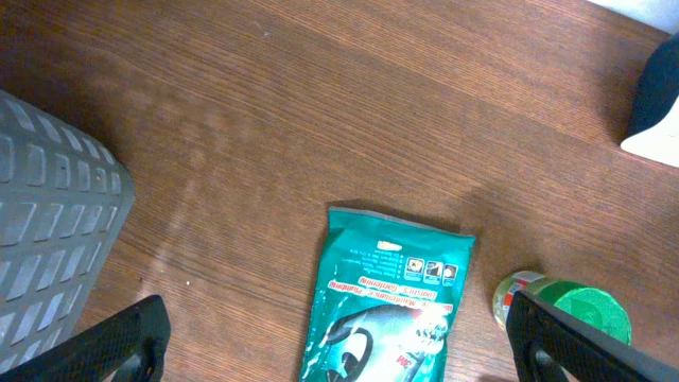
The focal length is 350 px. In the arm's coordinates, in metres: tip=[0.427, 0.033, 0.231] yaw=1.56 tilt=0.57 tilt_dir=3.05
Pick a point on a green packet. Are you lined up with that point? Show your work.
Green packet: at (395, 261)
Going straight down, the gripper lands at: (327, 254)
Error right in the picture ~ 0.061 m
Error up in the picture ~ -0.005 m
Picture right, in the arm's axes = (cos(yaw), sin(yaw)) = (cos(1.56), sin(1.56)) = (0.011, 1.000)
Picture up, in the arm's axes = (-sin(yaw), cos(yaw)) = (-1.000, 0.011)
Move = error right * picture right + error up * picture up = 0.061 * (0.011, 1.000) + (-0.005) * (-1.000, 0.011) = (0.006, 0.061) m
Target = tip + move = (0.427, 0.033) + (0.006, 0.061) = (0.433, 0.094) m
Length of the move = sqrt(0.006**2 + 0.061**2) = 0.061 m
Lined up (within 0.02 m)? 0.061 >= 0.02, so no
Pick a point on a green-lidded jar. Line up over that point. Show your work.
Green-lidded jar: at (578, 298)
Going straight down, the gripper lands at: (327, 254)
Error right in the picture ~ 0.187 m
Error up in the picture ~ -0.028 m
Picture right, in the arm's axes = (cos(yaw), sin(yaw)) = (cos(1.56), sin(1.56)) = (0.011, 1.000)
Picture up, in the arm's axes = (-sin(yaw), cos(yaw)) = (-1.000, 0.011)
Move = error right * picture right + error up * picture up = 0.187 * (0.011, 1.000) + (-0.028) * (-1.000, 0.011) = (0.030, 0.187) m
Target = tip + move = (0.427, 0.033) + (0.030, 0.187) = (0.457, 0.220) m
Length of the move = sqrt(0.030**2 + 0.187**2) = 0.189 m
Lined up to begin with (within 0.02 m)? 0.189 >= 0.02, so no
